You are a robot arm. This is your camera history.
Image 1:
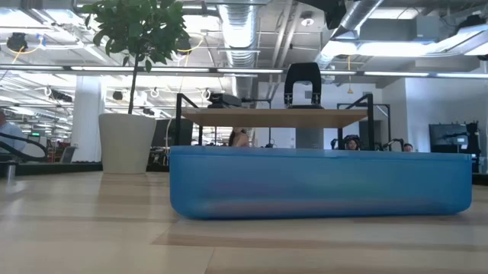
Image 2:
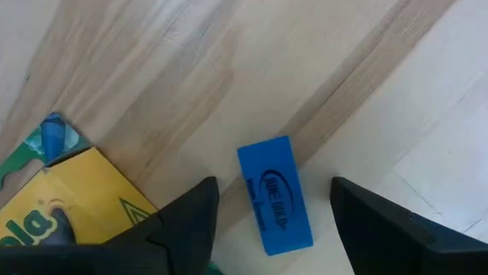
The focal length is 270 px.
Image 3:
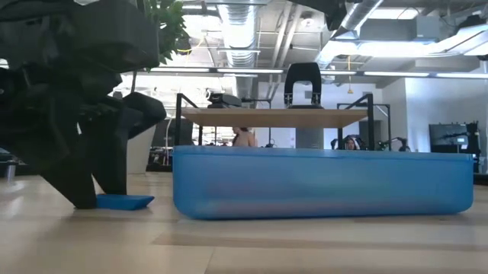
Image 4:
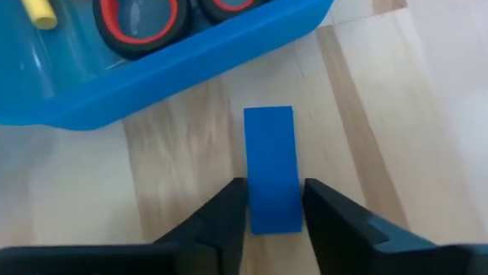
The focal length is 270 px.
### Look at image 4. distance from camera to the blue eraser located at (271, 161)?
Approximately 102 mm

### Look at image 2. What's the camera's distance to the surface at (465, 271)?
Approximately 47 mm

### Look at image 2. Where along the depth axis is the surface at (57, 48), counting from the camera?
Approximately 105 mm

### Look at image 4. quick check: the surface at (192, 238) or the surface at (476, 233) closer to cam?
The surface at (192, 238)

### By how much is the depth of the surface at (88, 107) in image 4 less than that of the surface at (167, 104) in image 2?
22 mm

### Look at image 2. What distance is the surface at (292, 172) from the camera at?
Approximately 99 mm

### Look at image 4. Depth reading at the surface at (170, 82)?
Approximately 93 mm

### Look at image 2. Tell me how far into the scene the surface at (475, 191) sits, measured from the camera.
Approximately 104 mm

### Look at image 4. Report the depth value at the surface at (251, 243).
Approximately 99 mm

